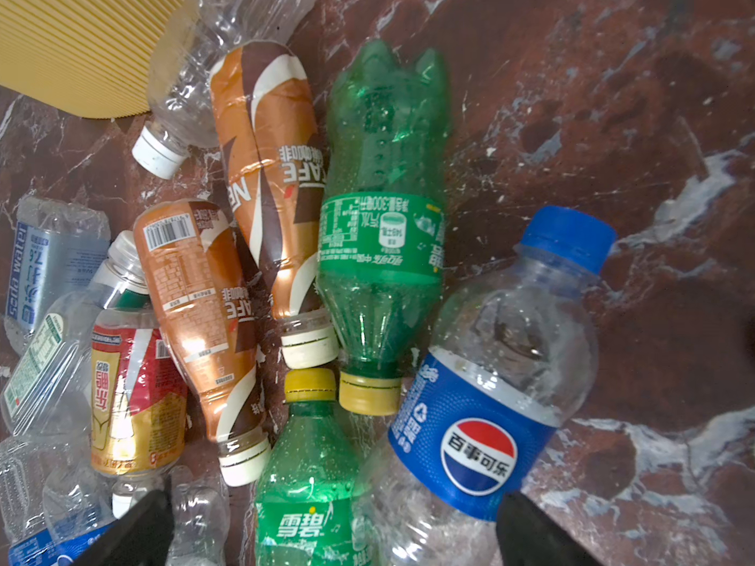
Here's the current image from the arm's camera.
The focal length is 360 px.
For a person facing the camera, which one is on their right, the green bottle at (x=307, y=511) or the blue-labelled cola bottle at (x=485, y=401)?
The green bottle.

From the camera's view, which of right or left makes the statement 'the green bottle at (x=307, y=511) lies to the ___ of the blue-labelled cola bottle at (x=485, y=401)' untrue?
Right.

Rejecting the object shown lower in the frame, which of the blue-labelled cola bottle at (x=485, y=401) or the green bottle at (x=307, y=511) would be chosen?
The blue-labelled cola bottle.

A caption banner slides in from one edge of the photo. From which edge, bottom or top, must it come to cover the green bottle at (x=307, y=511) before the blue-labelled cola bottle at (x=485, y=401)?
Bottom.

